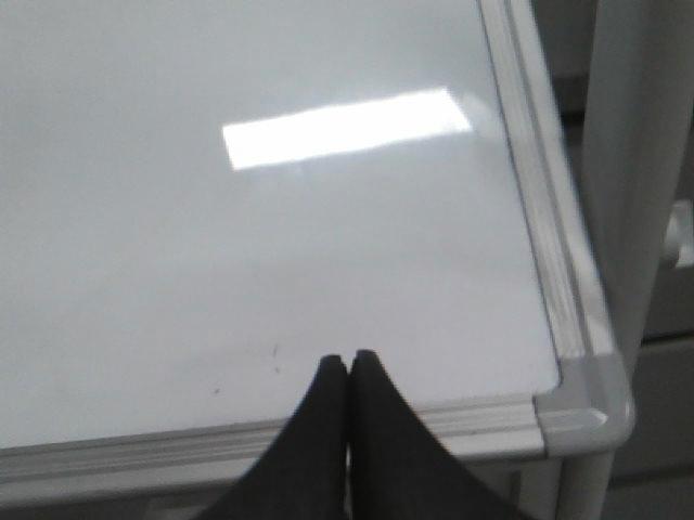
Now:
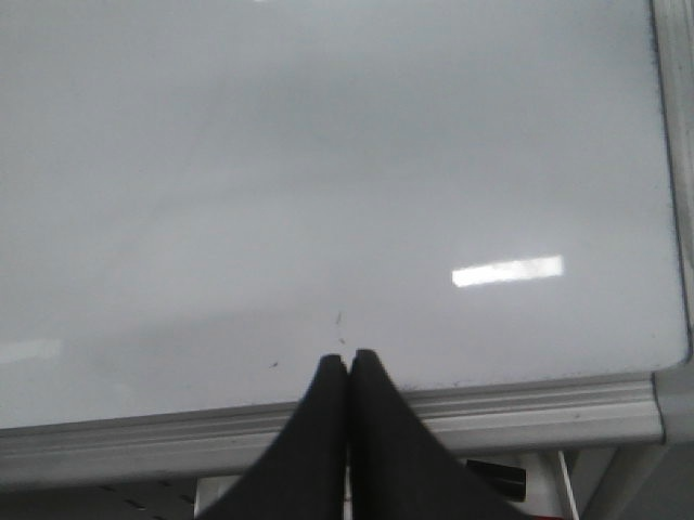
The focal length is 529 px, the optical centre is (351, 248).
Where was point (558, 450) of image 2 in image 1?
hidden
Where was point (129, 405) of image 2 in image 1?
[83, 432]
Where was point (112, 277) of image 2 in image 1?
[87, 316]
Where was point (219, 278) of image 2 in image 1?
[180, 318]
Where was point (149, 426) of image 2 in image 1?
[98, 451]
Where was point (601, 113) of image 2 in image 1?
[479, 199]
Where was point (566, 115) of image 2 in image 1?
[455, 199]
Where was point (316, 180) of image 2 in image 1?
[267, 241]
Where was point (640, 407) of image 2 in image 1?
[525, 425]
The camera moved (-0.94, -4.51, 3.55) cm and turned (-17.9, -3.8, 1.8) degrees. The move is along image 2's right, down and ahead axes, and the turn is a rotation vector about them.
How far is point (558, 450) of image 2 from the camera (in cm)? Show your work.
In image 1: hidden, so can't triangulate
Depth by eye ≈ 15.6 cm
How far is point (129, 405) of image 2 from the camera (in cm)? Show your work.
In image 1: (83, 432)
Lens distortion: small
Corrected for the turn = (83, 432) rotated by (17.9, 3.8, -1.8) degrees = (142, 264)
Shift in y = 264 - 405 = -141 px
Pixels from centre = 264 - 248 = 16 px
Depth = (focal length × move down - pixels from centre × move ahead) / shift = (529 × (-4.51) - 16 × 3.55) / (-141) = (-2385.79 - 56.8) / (-141) = -2442.59 / (-141) = 17.3 cm
